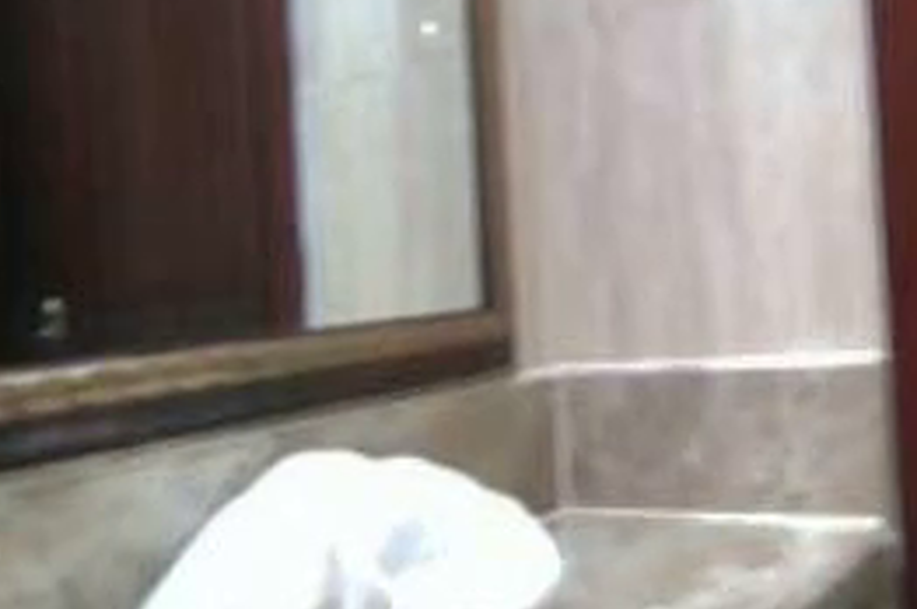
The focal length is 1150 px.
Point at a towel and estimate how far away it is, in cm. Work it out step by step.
Location: (348, 568)
Edge pixels: (145, 599), (545, 528)
Size in the image = √((545 − 145)² + (599 − 528)²) = 406 px
Real size ≈ 28.8 cm
Depth = focal length × real size ÷ size in the image = 1150 × 28.8 ÷ 406 = 81.6 cm
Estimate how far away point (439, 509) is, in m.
0.829
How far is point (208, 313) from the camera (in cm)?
169.7
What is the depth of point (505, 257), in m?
1.198
